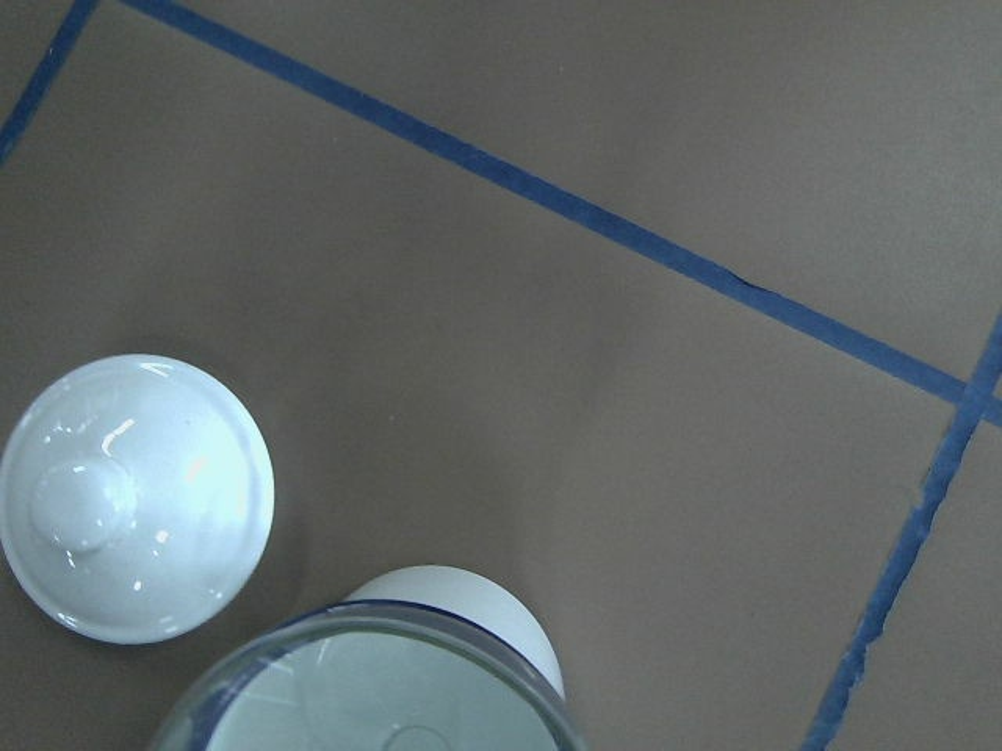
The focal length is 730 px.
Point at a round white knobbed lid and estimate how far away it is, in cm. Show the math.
Location: (136, 485)
Endpoints: (136, 355), (136, 642)
Size in pixels = 642 - 355 = 287 px
Actual size: about 10.9 cm
Depth = focal length * actual size / size in pixels = 730 * 10.9 / 287 = 27.7 cm
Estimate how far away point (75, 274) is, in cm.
30.2
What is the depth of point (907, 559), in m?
0.274
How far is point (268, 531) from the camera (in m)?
0.281
